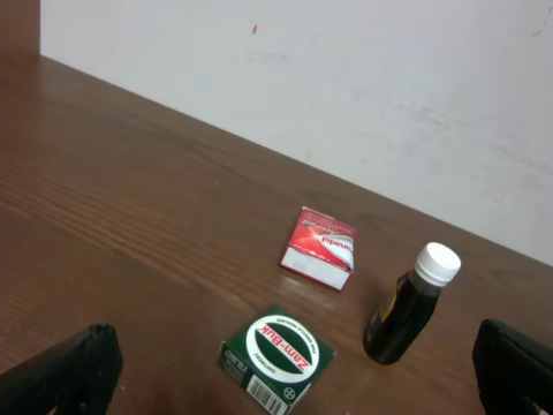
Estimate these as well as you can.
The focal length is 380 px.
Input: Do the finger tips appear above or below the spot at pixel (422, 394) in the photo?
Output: Above
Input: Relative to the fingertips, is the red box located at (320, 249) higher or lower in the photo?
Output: Higher
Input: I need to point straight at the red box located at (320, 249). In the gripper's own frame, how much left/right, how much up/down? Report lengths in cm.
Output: Right by 3.1 centimetres / down by 12.8 centimetres
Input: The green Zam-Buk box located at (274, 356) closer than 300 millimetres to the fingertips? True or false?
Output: True
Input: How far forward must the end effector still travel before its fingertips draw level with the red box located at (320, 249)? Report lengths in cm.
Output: 24.6 centimetres
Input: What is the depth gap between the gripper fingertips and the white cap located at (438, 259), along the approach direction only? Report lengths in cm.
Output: 16.2 centimetres
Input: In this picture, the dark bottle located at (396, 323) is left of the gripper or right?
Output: Right
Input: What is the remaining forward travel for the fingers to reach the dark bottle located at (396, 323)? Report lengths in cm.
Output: 15.9 centimetres
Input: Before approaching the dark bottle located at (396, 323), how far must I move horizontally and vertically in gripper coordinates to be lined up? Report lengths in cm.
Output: Right by 8.7 centimetres / down by 14.4 centimetres
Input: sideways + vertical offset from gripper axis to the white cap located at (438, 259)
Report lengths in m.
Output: Right by 0.111 metres / down by 0.084 metres
